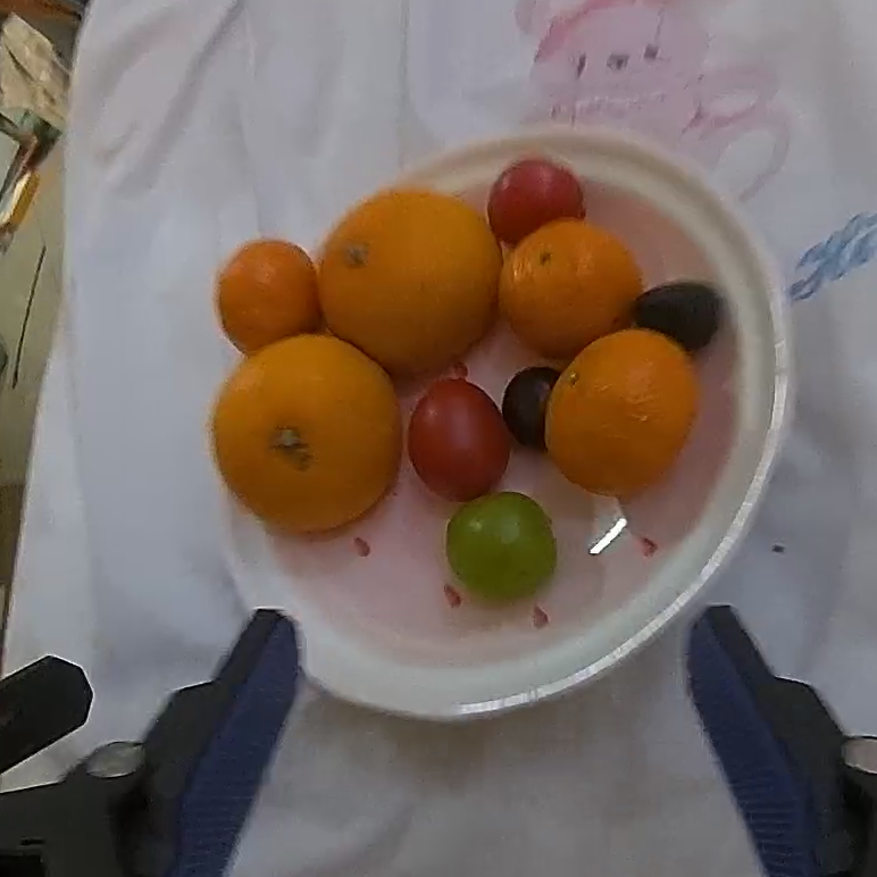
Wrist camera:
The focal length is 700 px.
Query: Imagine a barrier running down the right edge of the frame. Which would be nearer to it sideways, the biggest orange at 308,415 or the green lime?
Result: the green lime
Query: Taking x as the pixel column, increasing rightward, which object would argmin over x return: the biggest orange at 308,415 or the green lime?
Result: the biggest orange
